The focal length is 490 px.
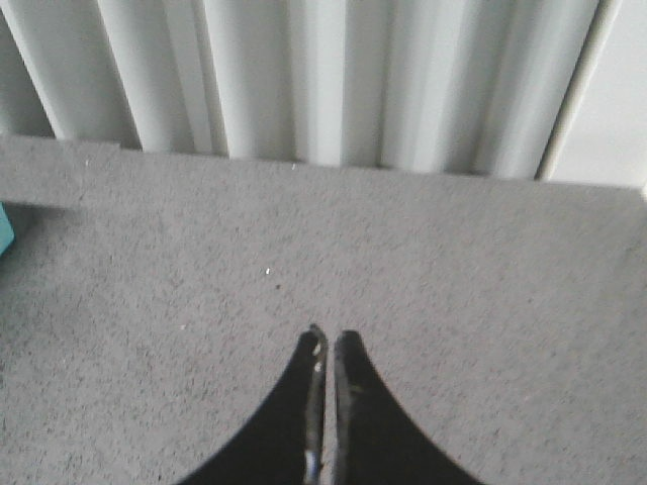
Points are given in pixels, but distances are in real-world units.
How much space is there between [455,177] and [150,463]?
1.569ft

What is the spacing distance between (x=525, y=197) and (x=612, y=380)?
0.254 m

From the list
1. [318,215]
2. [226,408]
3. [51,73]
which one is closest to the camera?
[226,408]

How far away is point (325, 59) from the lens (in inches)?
22.93

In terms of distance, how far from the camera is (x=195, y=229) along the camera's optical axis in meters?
0.580

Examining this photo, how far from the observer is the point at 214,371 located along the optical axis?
1.455ft

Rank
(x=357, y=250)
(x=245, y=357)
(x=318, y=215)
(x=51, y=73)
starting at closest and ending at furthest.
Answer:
(x=245, y=357)
(x=357, y=250)
(x=318, y=215)
(x=51, y=73)

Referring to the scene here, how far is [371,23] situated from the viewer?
0.557 m

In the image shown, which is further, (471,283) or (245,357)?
(471,283)

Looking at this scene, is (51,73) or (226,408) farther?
(51,73)

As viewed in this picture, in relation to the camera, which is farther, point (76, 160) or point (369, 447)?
point (76, 160)

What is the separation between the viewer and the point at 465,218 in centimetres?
59.5

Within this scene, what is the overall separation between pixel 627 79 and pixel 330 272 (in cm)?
38.1

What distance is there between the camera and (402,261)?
543 millimetres

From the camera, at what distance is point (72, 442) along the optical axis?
1.302 ft

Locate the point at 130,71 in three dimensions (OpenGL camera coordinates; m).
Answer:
(-0.247, 0.202, -0.627)

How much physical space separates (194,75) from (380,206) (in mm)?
281

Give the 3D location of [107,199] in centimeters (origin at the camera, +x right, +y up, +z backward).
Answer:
(-27.3, 4.0, -62.1)

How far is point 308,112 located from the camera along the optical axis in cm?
64.2

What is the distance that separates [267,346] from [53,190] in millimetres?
373

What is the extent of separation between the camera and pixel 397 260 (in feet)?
1.787

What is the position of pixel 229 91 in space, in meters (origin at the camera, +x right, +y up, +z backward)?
(-0.122, 0.176, -0.624)

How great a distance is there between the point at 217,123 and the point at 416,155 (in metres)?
0.269
